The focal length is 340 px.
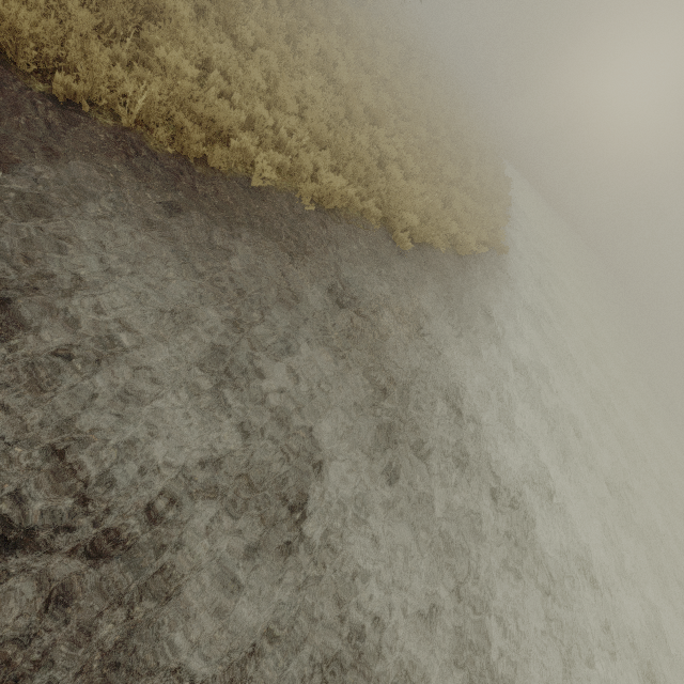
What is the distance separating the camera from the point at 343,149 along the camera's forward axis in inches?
330

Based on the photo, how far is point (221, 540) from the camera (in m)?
3.45

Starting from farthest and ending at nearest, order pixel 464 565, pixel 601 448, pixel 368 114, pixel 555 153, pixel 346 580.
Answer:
1. pixel 555 153
2. pixel 601 448
3. pixel 368 114
4. pixel 464 565
5. pixel 346 580

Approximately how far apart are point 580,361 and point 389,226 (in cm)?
1344

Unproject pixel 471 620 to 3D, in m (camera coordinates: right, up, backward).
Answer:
(1.91, -4.09, -5.02)

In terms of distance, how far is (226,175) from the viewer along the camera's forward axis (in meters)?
5.91

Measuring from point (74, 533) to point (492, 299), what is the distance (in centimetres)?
1232

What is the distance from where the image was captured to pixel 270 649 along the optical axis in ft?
10.8

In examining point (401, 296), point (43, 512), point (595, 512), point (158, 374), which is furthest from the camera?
point (595, 512)

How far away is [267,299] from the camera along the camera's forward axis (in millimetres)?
5270

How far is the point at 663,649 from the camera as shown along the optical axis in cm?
856

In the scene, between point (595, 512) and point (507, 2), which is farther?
point (507, 2)

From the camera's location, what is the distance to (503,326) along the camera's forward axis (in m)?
11.6

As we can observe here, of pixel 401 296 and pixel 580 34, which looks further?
pixel 580 34

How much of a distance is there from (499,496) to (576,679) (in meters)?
3.03

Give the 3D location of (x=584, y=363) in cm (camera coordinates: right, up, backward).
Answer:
(1201, -109, -1697)

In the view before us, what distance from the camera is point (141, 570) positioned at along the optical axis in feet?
9.72

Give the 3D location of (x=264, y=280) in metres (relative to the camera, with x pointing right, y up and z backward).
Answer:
(-1.22, 0.97, -5.40)

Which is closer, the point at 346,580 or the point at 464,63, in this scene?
the point at 346,580

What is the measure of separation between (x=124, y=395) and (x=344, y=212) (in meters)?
6.22

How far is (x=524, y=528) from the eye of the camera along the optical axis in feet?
22.9
